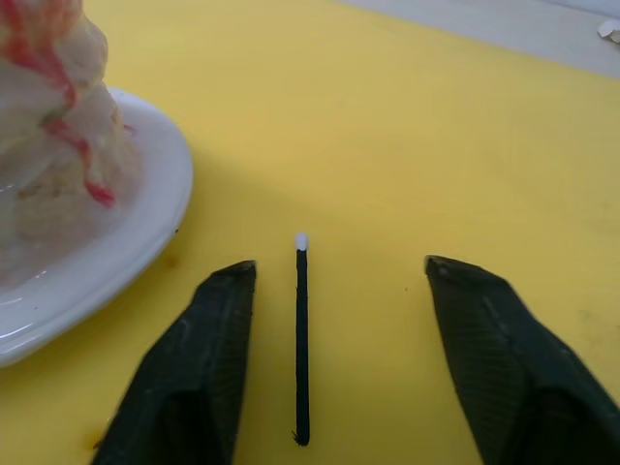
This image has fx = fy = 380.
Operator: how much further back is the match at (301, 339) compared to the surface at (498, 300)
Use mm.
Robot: 21
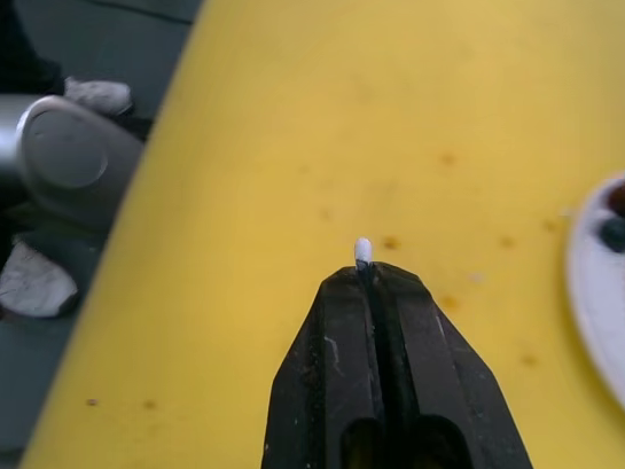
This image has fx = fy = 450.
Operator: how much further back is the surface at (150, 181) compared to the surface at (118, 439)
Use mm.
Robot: 32
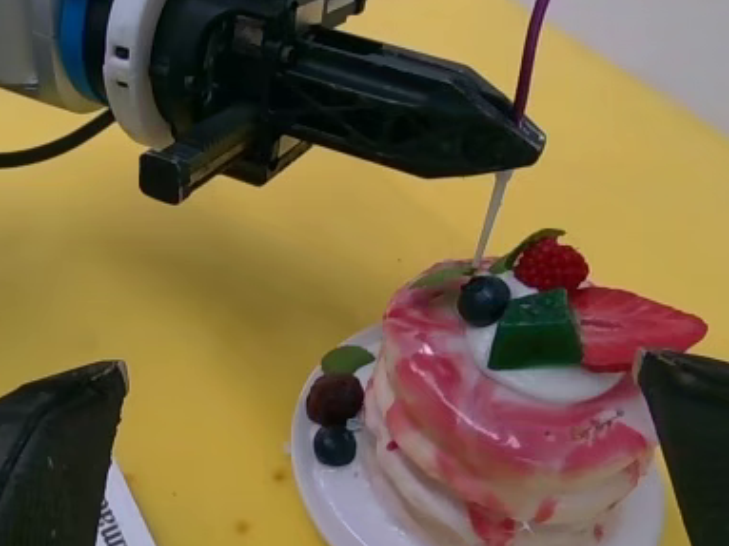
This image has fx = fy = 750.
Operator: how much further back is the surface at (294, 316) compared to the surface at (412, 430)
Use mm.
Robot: 88
